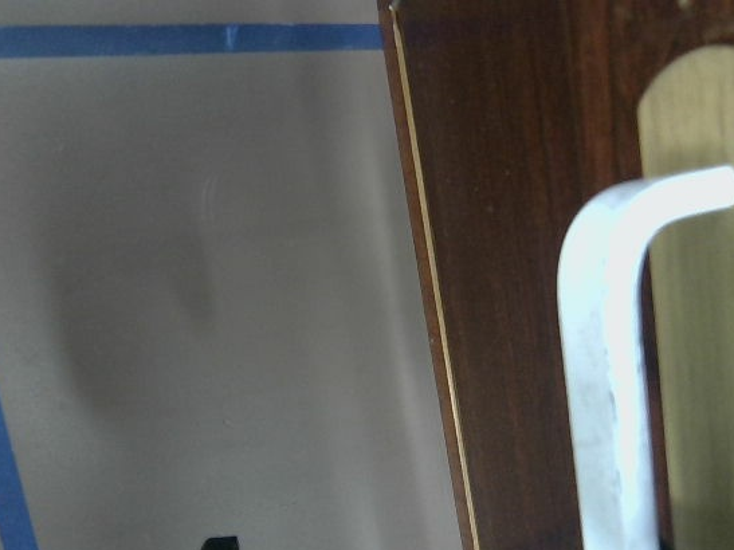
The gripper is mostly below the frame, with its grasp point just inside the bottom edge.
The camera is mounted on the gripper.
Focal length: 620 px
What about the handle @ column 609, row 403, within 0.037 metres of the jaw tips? no
